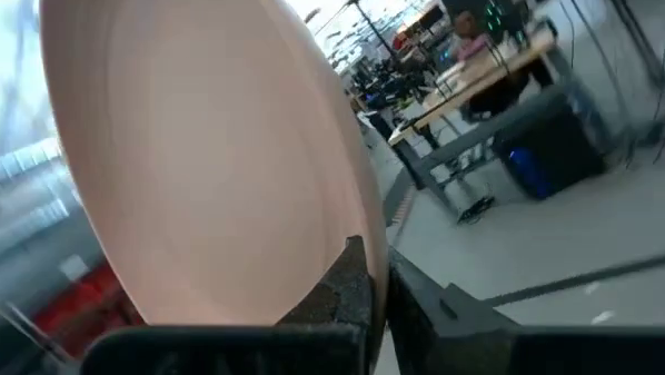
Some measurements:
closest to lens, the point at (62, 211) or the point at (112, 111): point at (112, 111)
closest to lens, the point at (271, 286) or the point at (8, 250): point at (271, 286)
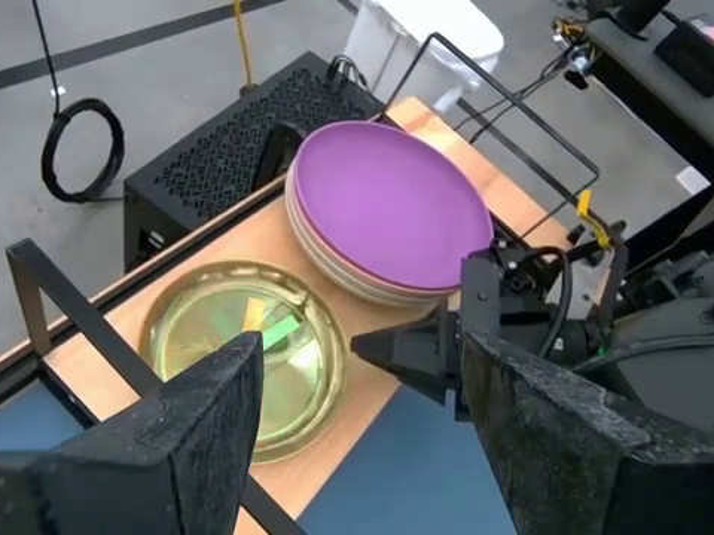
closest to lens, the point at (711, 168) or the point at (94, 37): point at (711, 168)
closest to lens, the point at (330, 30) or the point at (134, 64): point at (134, 64)
